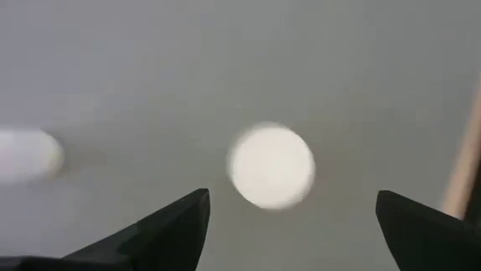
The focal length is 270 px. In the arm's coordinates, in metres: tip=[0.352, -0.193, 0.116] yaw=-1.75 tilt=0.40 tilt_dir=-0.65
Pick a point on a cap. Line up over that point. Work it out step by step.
Cap: pixel (271, 164)
Where the gripper would land: (275, 188)
Gap right in the picture ≈ -0.001 m
Gap up in the picture ≈ 0.013 m
Picture right, in the arm's axes = (cos(yaw), sin(yaw)) = (cos(-1.75), sin(-1.75)) = (-0.178, -0.984)
Picture up, in the arm's axes = (-sin(yaw), cos(yaw)) = (0.984, -0.178)
Move = gap right × picture right + gap up × picture up = -0.001 × (-0.178, -0.984) + 0.013 × (0.984, -0.178) = (0.013, -0.001) m
New position = tip + move = (0.352, -0.193) + (0.013, -0.001) = (0.365, -0.194) m
Length of the move = √(0.013² + (-0.001)²) = 0.013 m
Already lined up (within 0.02 m)? 0.013 < 0.02, so yes
